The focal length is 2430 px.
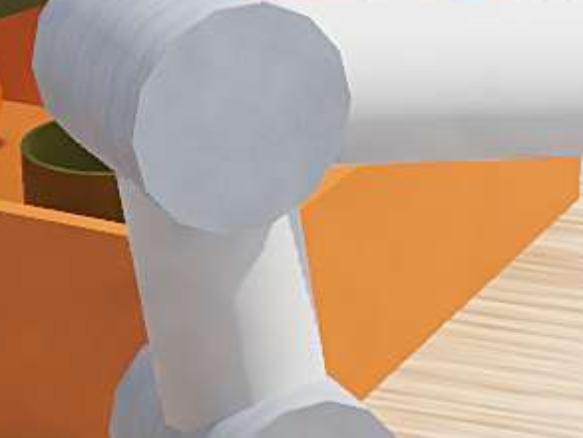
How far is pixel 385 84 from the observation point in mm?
821

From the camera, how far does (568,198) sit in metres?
1.359

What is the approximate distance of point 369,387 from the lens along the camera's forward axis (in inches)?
45.30

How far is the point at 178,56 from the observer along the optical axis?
775 millimetres

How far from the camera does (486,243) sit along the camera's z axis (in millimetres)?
1257

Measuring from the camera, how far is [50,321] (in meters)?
1.062

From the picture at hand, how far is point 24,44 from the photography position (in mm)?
1508

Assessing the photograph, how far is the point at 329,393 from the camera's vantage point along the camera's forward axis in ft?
2.818
